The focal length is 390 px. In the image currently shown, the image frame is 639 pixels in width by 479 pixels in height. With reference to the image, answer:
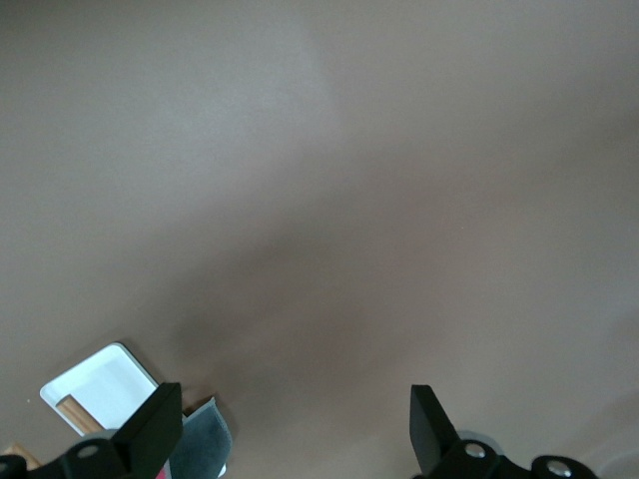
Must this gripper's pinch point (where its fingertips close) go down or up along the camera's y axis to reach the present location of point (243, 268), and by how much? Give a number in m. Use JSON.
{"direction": "up", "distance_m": 0.031}

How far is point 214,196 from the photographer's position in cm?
45.4

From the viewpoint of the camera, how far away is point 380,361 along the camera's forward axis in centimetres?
55.5

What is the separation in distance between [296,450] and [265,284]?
259 millimetres

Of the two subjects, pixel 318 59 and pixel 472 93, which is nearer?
pixel 318 59

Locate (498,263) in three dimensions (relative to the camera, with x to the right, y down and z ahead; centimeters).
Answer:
(25.7, 2.9, 56.2)

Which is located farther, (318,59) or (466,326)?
(466,326)

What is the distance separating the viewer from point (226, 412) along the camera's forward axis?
0.520 metres

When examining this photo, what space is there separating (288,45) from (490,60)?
260 millimetres

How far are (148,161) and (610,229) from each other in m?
0.664

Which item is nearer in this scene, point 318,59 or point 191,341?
point 318,59

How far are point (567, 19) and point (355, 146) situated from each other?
32.8 centimetres

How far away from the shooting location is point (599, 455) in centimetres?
70.4

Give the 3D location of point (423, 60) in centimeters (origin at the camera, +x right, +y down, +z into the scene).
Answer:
(12.4, -22.5, 47.1)

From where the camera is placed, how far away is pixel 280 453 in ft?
1.816

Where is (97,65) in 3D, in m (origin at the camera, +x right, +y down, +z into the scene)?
(-0.234, -0.186, 0.399)

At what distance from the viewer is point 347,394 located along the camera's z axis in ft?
1.823

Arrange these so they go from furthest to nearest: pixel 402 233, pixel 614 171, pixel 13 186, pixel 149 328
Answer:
pixel 614 171
pixel 402 233
pixel 149 328
pixel 13 186

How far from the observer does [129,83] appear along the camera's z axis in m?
0.409

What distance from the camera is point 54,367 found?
0.458m

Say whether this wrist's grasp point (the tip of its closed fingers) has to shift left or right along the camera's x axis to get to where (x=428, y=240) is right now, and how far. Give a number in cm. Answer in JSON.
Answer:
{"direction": "right", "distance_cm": 15.5}

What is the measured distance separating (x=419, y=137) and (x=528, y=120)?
16.1 cm

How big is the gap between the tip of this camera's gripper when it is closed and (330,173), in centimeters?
34.8

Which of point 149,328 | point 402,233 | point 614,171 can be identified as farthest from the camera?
point 614,171

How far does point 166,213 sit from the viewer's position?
0.446m

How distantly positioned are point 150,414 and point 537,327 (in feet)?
2.052

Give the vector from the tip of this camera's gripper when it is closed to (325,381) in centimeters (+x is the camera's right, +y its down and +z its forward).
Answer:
(1.5, 13.2, 37.9)
